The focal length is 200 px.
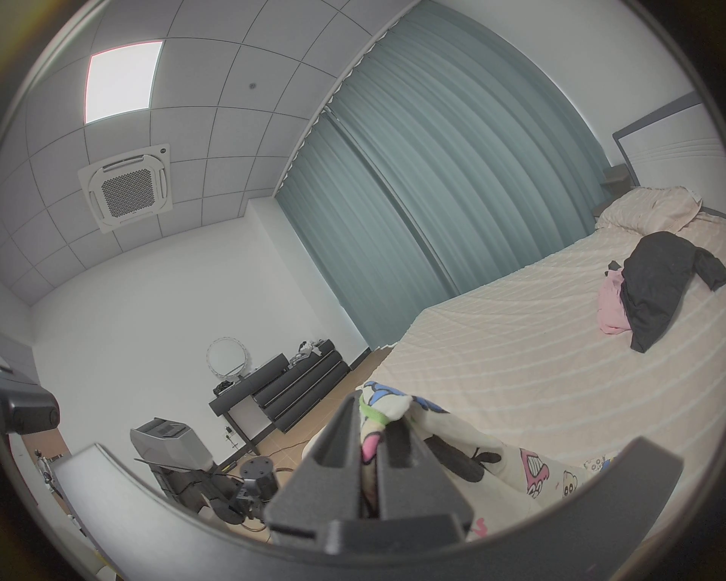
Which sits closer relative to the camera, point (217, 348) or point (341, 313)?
point (217, 348)

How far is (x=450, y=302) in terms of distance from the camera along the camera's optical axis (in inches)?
57.91

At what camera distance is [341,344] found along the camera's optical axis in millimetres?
2641

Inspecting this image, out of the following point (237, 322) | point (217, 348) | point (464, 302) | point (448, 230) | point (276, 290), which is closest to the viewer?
point (464, 302)

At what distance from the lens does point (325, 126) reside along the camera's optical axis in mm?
1848

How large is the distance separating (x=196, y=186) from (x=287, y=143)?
4.069 feet

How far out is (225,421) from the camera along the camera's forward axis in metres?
1.703

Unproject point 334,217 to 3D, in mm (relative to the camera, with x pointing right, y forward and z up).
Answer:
(-345, 2300, 897)

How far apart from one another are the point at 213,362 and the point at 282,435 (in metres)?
1.154

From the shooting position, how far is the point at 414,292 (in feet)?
6.621

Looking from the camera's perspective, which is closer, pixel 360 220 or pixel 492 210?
pixel 492 210

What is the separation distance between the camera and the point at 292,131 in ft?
6.174

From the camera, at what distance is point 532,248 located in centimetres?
121.2

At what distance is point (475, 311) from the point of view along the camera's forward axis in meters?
1.058

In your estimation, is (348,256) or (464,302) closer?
(464,302)

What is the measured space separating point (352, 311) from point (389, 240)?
3.922 feet

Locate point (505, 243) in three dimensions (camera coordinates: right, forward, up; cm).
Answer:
(115.3, 133.6, 38.6)

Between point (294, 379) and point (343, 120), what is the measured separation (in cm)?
296.2

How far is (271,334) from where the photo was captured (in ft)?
8.067

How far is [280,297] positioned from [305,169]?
181.3cm

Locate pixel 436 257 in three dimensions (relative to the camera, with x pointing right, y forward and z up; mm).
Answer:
(698, 1747, 317)

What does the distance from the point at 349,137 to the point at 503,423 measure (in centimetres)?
245.7

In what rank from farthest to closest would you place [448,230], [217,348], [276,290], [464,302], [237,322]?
[276,290]
[237,322]
[217,348]
[448,230]
[464,302]
